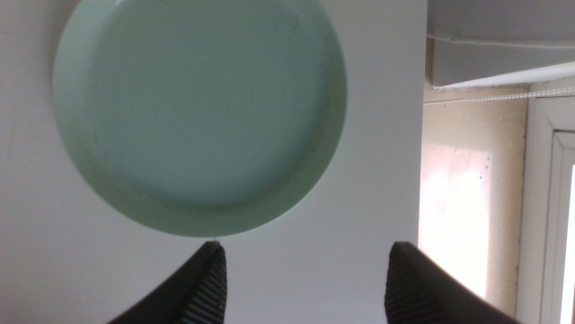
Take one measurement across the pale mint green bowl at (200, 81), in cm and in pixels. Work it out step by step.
Real size ≈ 18.6 cm
Opposite edges: (57, 118), (344, 118)
Size in pixels = 344 - 57 = 287 px
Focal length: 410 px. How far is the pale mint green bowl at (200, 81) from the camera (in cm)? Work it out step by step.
Depth = focal length · real size / size in pixels = 410 · 18.6 / 287 = 26.6 cm
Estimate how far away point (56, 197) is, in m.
0.278
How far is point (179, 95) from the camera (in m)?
0.271
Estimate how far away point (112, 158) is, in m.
0.276
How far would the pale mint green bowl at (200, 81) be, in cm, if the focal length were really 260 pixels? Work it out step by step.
Depth = focal length · real size / size in pixels = 260 · 18.6 / 287 = 16.9 cm
